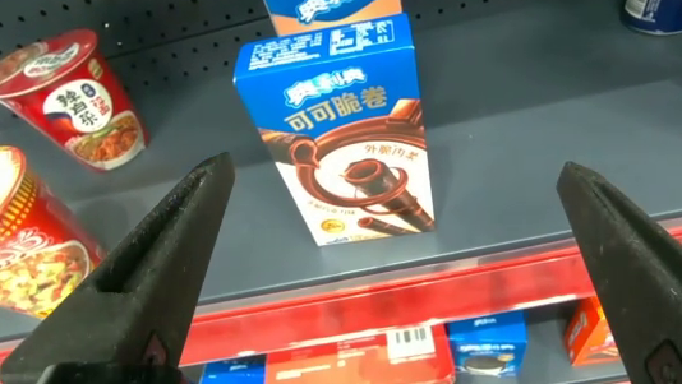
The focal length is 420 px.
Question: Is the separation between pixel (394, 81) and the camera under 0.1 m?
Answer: no

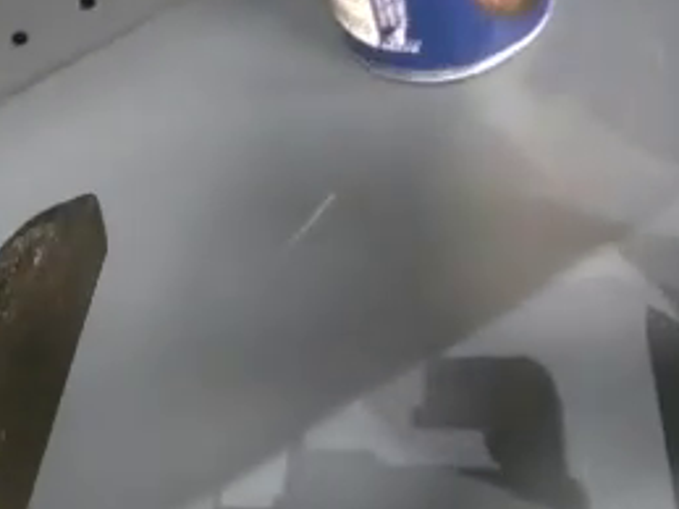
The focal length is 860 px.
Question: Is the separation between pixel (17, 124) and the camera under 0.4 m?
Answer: yes

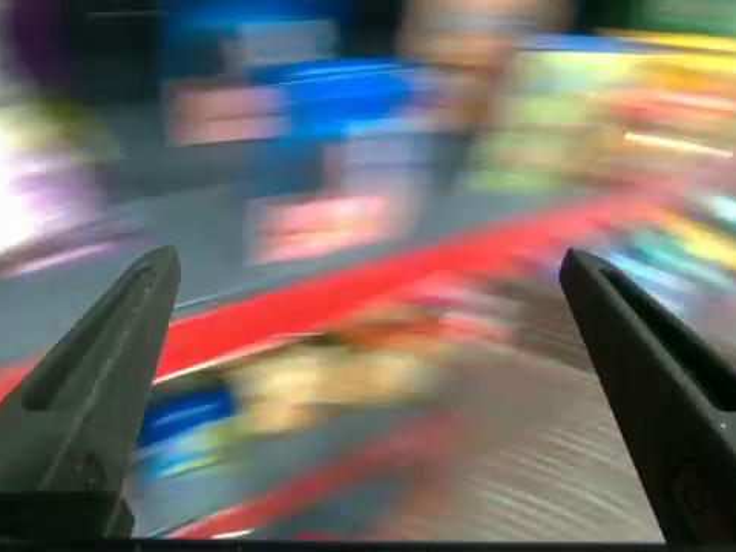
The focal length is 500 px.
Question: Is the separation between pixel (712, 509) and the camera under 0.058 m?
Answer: no

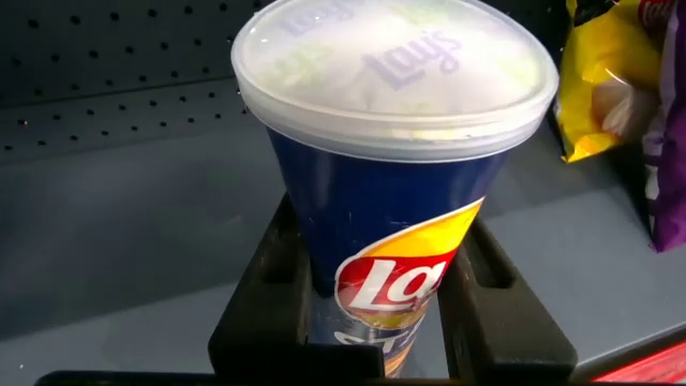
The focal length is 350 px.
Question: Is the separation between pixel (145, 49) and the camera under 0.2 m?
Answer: no

